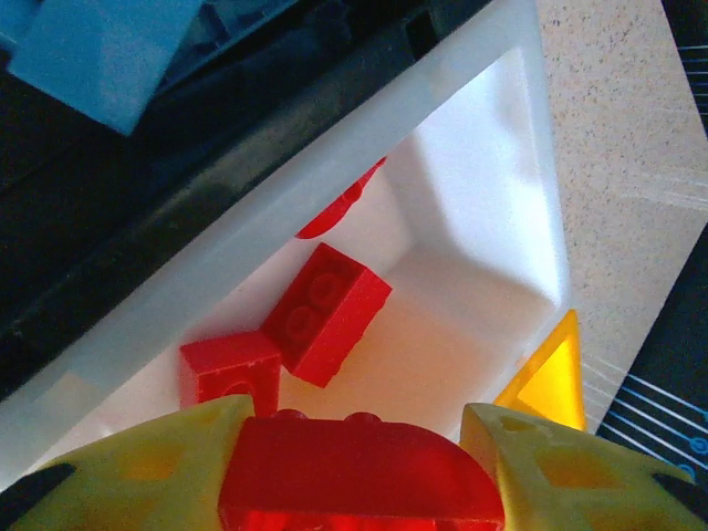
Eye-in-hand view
(1) Say the depth of the spot at 625,207. Use mm.
Solution: In this image, the depth of the spot at 625,207 is roughly 360mm.
(2) In this image, which is closer: the spot at 597,134 or the spot at 246,333?
Solution: Measured from the camera, the closer of the spot at 597,134 and the spot at 246,333 is the spot at 246,333.
(3) Find the distance between the spot at 246,333 and the spot at 625,207. Use mm.
Solution: Measured in 3D, the distance from the spot at 246,333 to the spot at 625,207 is 341mm.
